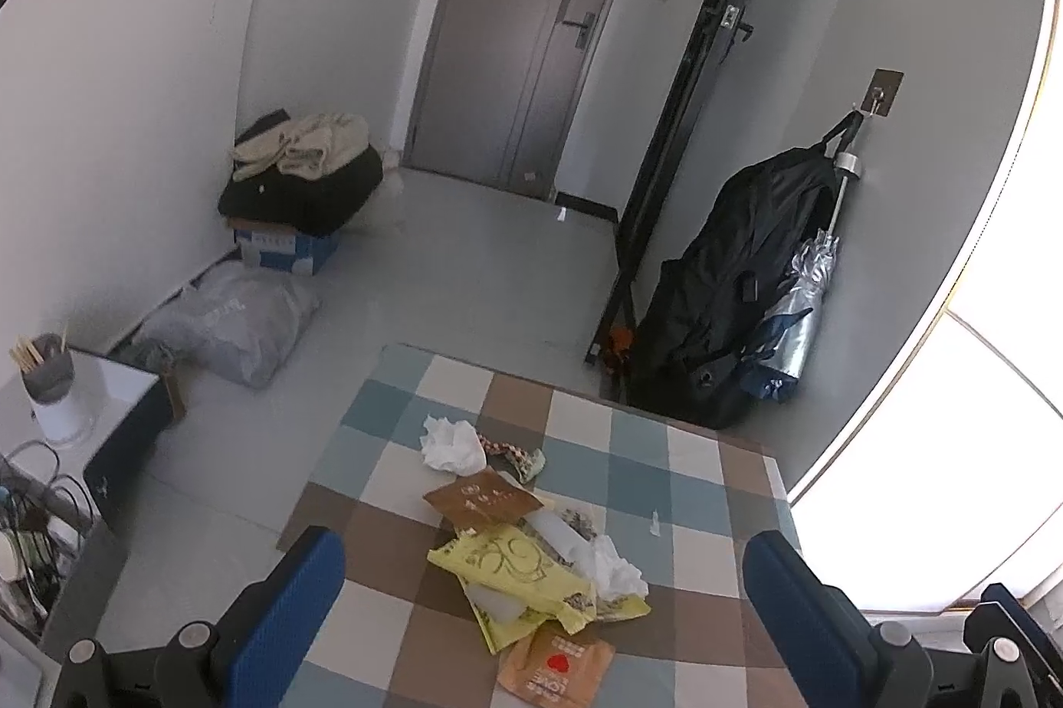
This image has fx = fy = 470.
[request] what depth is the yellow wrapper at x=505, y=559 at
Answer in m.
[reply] 0.274 m.
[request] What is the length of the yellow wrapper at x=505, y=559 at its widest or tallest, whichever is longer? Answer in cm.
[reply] 9.3 cm.
